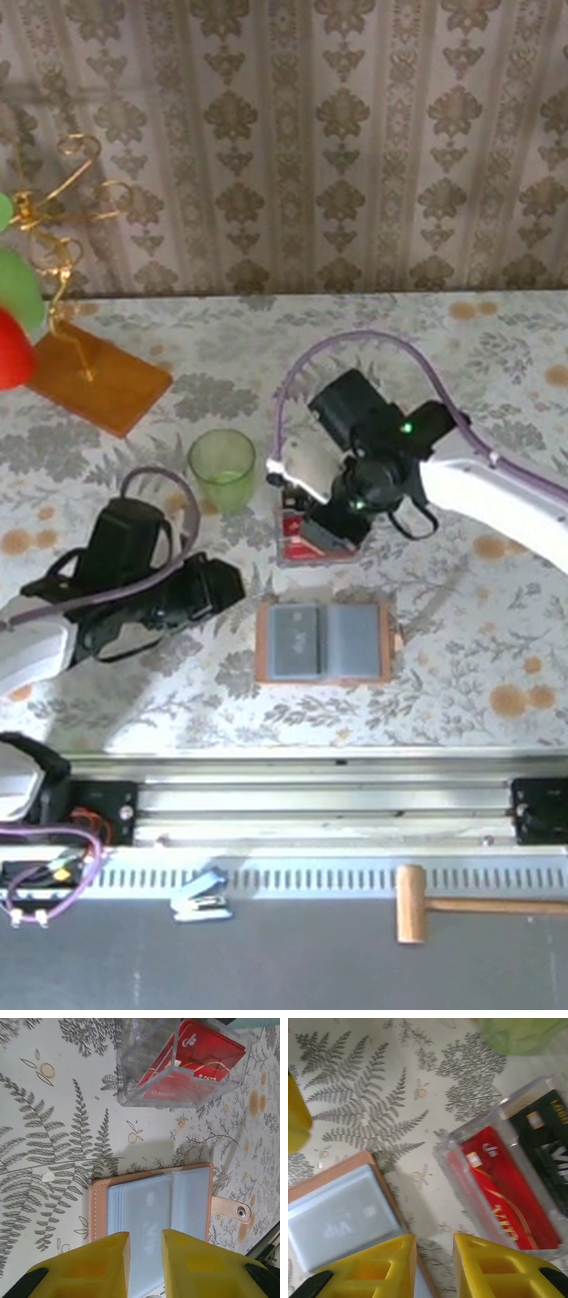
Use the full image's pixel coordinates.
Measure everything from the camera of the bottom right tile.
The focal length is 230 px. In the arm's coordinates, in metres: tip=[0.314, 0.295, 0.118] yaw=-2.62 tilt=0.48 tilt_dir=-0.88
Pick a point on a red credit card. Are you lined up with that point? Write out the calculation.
Red credit card: at (501, 1187)
Where the gripper would land: (443, 1203)
Gap right in the image ≈ 0.042 m
Gap up in the image ≈ 0.016 m
Image right, in the arm's axes = (cos(yaw), sin(yaw)) = (cos(-2.62), sin(-2.62)) = (-0.867, -0.498)
Image up, in the arm's axes = (-sin(yaw), cos(yaw)) = (0.498, -0.867)
Move = gap right × image right + gap up × image up = 0.042 × (-0.867, -0.498) + 0.016 × (0.498, -0.867) = (-0.028, -0.035) m
Goal = tip + move = (0.314, 0.295) + (-0.028, -0.035) = (0.286, 0.260) m
Length of the move = √((-0.028)² + (-0.035)²) = 0.045 m
Lined up (within 0.02 m)? 0.045 ≥ 0.02, so no
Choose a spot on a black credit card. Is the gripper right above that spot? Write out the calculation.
Black credit card: at (561, 1158)
Where the gripper would land: (443, 1203)
Gap right in the image ≈ 0.077 m
Gap up in the image ≈ 0.036 m
Image right, in the arm's axes = (cos(yaw), sin(yaw)) = (cos(-2.62), sin(-2.62)) = (-0.867, -0.498)
Image up, in the arm's axes = (-sin(yaw), cos(yaw)) = (0.498, -0.867)
Move = gap right × image right + gap up × image up = 0.077 × (-0.867, -0.498) + 0.036 × (0.498, -0.867) = (-0.049, -0.070) m
Goal = tip + move = (0.314, 0.295) + (-0.049, -0.070) = (0.265, 0.225) m
Length of the move = √((-0.049)² + (-0.070)²) = 0.085 m
Lined up (within 0.02 m)? 0.085 ≥ 0.02, so no
